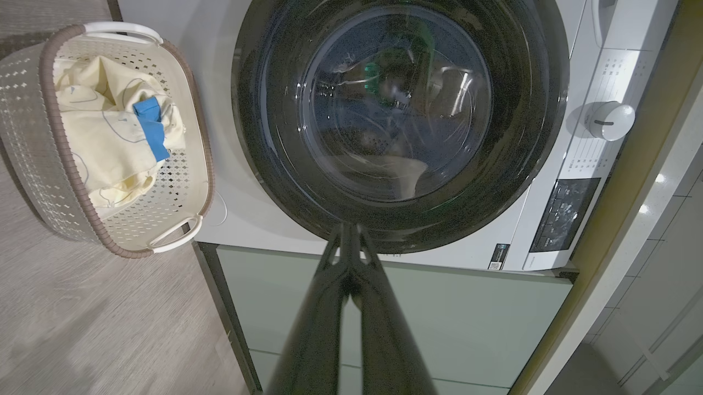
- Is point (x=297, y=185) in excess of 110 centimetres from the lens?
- No.
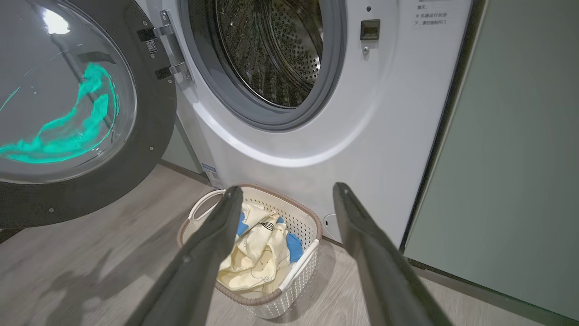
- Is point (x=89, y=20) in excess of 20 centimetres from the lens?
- Yes.
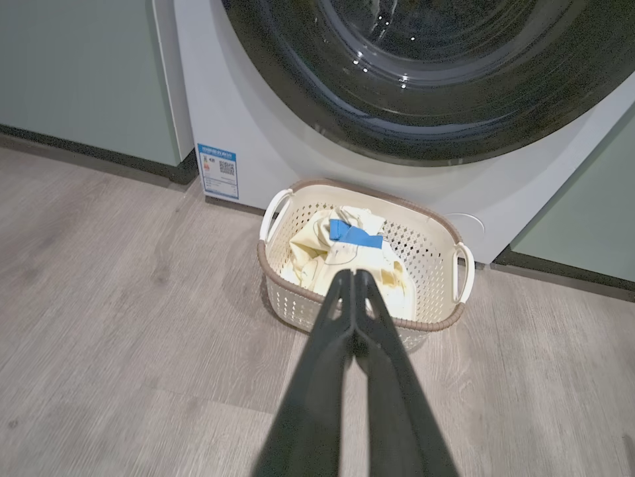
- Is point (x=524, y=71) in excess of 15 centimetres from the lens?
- Yes.
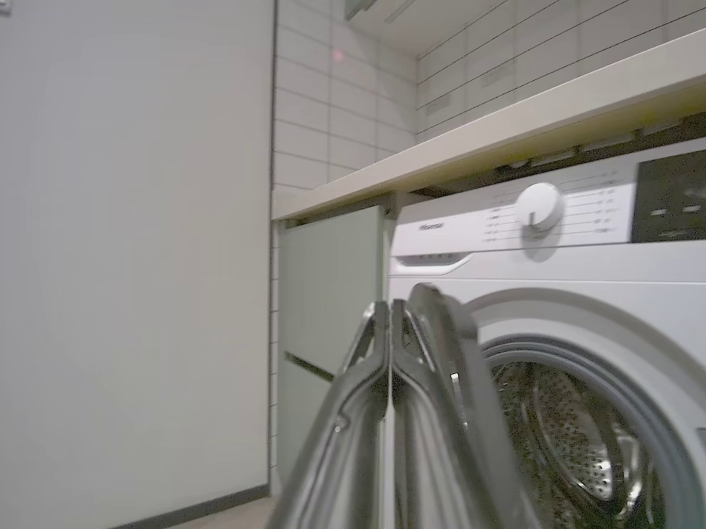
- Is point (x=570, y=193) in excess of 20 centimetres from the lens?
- Yes.
